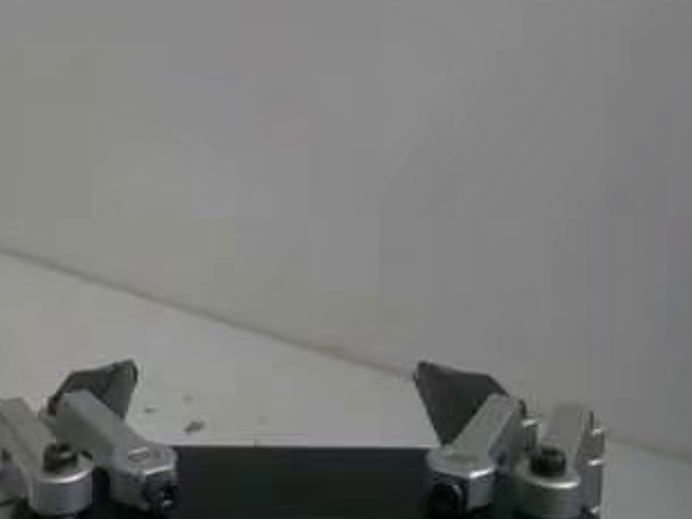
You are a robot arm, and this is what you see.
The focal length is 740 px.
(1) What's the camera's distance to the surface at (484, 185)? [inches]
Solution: 20.3 in
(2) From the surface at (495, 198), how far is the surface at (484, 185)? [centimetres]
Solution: 1.2 cm
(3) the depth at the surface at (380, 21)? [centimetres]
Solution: 49.6 cm
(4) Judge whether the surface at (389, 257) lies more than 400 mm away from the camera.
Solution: Yes
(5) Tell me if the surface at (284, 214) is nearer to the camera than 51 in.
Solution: Yes
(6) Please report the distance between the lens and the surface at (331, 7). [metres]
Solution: 0.499 m
